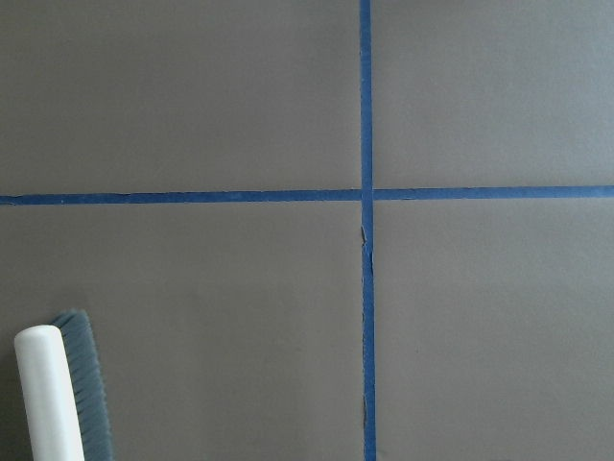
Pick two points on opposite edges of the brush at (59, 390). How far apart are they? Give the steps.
Real size ≈ 6.8 cm
Edges: (24, 396), (102, 383)
Size in pixels = √((102 − 24)² + (396 − 383)²) = 79 px
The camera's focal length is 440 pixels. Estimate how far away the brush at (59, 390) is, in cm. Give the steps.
Distance from the camera = focal length × real size / size in pixels = 440 × 6.8 / 79 = 37.9 cm
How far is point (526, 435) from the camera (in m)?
0.386
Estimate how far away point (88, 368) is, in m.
0.411
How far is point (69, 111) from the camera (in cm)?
42.6
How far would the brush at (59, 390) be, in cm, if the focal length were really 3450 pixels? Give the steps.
Distance from the camera = focal length × real size / size in pixels = 3450 × 6.8 / 79 = 297.0 cm
